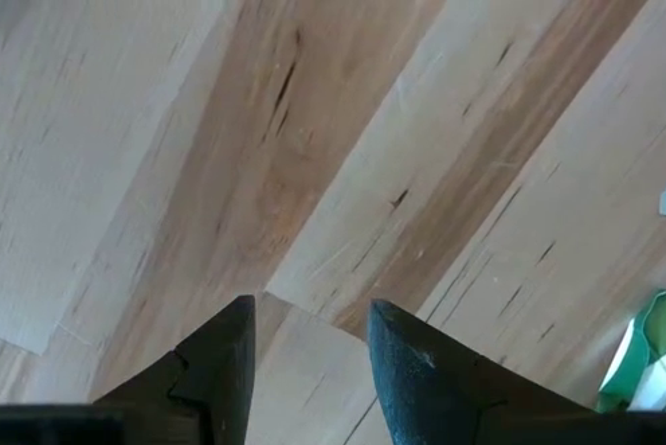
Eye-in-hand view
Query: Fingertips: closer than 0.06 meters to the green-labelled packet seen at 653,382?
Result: No
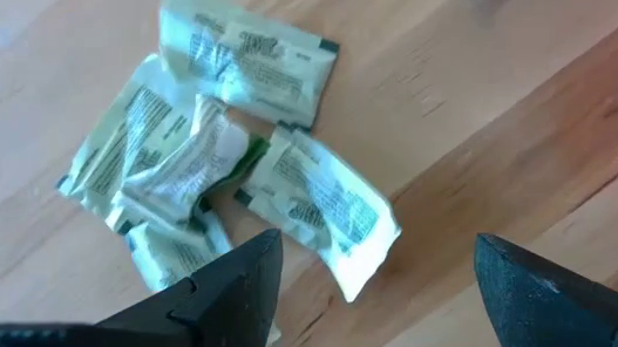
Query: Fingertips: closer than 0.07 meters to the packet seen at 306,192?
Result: Yes
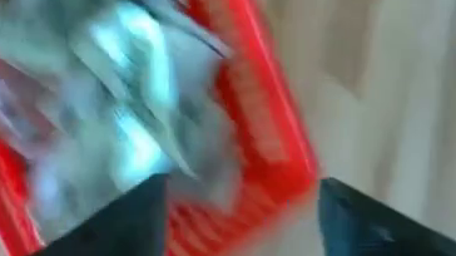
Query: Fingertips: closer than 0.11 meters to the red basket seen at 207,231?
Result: Yes
